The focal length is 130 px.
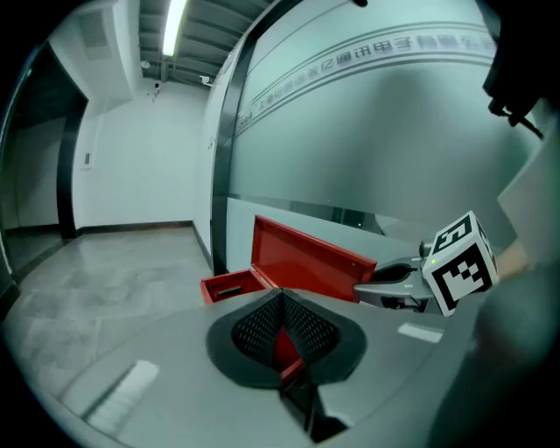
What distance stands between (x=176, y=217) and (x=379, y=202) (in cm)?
320.5

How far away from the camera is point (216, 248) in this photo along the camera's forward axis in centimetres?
102.9

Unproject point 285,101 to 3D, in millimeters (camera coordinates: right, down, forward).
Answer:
(22, -520, 447)

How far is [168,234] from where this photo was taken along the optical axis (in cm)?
203.7

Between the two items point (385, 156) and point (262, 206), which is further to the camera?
point (262, 206)

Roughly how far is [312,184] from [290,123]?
10.76 inches

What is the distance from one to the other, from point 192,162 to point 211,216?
7.256ft

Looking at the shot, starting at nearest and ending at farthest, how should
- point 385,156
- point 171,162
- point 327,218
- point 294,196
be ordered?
point 385,156 → point 327,218 → point 294,196 → point 171,162

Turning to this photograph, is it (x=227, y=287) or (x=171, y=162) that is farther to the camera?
(x=171, y=162)

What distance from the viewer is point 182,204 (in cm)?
238.8

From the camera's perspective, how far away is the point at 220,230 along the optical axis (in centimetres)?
100.5

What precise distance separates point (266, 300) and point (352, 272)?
7.36 inches

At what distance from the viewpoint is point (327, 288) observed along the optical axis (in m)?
0.246

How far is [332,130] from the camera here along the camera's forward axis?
1.061 feet

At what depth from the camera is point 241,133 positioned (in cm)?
76.3

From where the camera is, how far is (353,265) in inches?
8.12

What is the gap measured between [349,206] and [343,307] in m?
0.302

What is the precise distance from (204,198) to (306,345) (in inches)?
64.43

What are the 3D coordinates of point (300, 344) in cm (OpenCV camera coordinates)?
(1.4, 8.4, 7.2)

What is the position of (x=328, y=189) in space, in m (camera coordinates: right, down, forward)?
(0.138, -0.097, 0.360)

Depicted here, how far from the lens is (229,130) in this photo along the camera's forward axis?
826 millimetres

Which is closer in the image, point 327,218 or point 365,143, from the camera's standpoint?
point 365,143

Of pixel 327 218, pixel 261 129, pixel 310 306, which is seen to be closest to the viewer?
pixel 310 306
